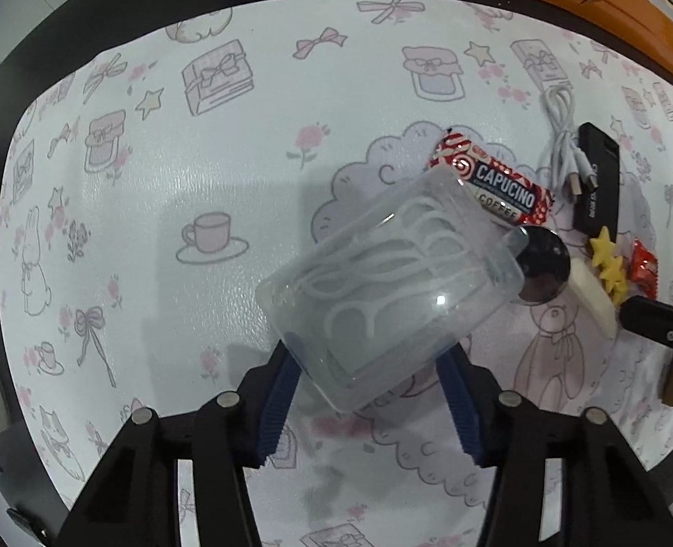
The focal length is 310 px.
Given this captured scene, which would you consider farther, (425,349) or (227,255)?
(227,255)

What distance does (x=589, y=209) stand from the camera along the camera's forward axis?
11.2 centimetres

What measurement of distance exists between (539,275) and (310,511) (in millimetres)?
159

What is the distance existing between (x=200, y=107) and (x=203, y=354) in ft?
0.38

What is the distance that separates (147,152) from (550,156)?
0.21 meters

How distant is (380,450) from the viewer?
0.12 m

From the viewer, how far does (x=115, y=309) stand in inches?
4.94

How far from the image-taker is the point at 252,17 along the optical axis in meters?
0.12

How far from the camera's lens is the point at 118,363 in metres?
0.13

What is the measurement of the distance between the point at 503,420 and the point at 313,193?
10.7cm

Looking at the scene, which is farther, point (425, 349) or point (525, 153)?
point (525, 153)

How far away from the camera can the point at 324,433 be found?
125 mm

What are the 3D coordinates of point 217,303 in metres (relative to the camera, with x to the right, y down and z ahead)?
(-0.051, 0.013, 0.125)

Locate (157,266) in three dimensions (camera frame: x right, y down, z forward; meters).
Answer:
(-0.083, -0.002, 0.125)

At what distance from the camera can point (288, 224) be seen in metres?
0.12

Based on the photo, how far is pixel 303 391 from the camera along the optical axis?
125mm

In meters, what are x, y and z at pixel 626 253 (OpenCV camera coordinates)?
(0.172, -0.010, 0.122)

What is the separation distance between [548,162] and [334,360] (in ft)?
0.46

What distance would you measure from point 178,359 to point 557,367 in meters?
0.19

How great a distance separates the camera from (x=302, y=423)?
125mm
